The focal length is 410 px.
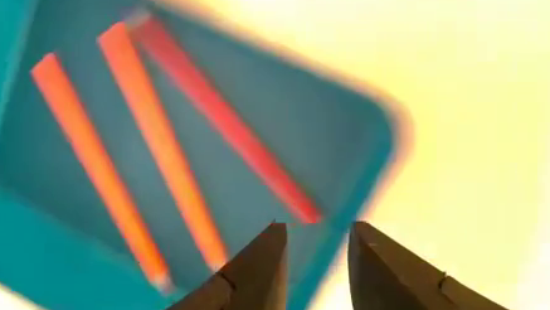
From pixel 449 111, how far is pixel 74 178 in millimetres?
249

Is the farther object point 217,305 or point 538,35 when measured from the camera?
point 538,35

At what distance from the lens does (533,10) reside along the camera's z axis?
21.8cm

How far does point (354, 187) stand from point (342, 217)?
0.02 m

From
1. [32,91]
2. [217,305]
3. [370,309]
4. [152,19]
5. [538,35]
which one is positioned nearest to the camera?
[217,305]

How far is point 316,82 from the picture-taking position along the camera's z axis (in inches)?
9.65

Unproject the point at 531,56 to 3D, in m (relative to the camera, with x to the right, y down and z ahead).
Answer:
(0.140, -0.054, 0.221)

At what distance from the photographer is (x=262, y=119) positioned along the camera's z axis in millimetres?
254

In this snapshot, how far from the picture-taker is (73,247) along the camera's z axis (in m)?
0.28

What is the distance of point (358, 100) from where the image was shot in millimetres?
242

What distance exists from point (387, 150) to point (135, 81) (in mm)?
165

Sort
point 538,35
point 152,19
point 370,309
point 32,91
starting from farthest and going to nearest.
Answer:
point 32,91 → point 152,19 → point 538,35 → point 370,309

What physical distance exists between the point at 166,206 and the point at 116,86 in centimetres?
8.5

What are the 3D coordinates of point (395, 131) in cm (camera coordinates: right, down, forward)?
(7.1, -1.4, 24.1)

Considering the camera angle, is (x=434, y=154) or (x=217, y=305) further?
(x=434, y=154)

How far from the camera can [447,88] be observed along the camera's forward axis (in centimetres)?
23.2

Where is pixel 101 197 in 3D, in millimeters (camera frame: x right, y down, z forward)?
(-121, 29, 283)

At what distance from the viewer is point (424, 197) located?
243 millimetres

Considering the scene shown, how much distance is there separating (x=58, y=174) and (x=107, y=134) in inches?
1.97

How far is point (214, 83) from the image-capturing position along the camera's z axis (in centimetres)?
25.7

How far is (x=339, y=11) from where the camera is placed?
0.777 feet

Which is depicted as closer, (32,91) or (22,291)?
(22,291)

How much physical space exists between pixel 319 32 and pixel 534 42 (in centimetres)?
11.7
